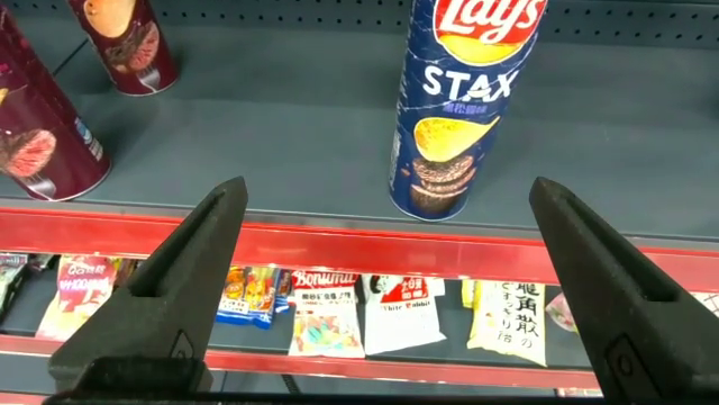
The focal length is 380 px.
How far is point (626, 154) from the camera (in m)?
0.355
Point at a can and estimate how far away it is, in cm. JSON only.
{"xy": [473, 35], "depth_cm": 17.9}
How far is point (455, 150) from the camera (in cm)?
23.4
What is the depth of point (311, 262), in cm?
30.4
